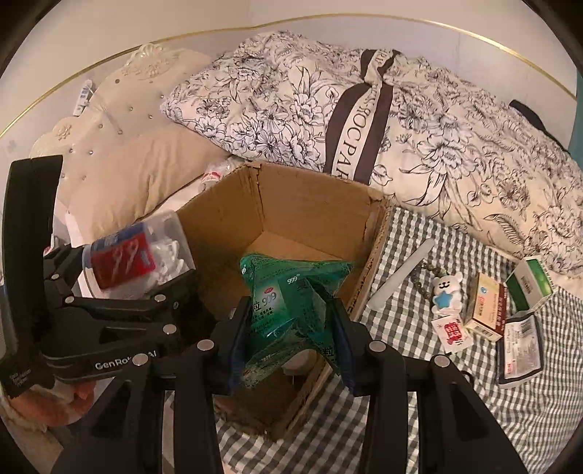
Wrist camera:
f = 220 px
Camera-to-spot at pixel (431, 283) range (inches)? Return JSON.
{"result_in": 12.5}
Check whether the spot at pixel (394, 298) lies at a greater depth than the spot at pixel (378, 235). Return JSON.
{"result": true}
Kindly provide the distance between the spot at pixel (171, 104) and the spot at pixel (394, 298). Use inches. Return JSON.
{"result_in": 33.4}
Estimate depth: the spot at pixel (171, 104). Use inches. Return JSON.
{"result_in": 23.0}
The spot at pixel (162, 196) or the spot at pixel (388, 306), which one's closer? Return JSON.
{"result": "spot at pixel (388, 306)"}
